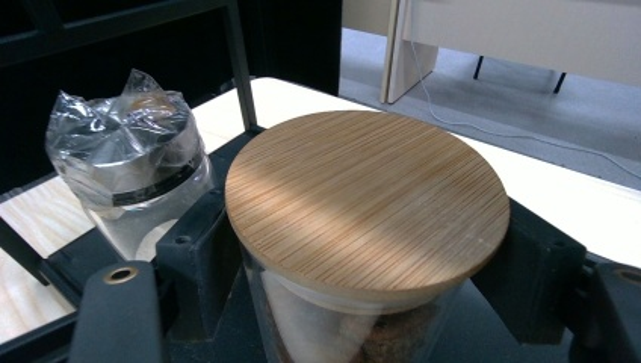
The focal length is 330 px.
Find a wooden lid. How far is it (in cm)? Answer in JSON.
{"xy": [368, 206], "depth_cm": 6.6}
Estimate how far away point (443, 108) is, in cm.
169.1
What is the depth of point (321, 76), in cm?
140.1
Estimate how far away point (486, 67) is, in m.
2.060
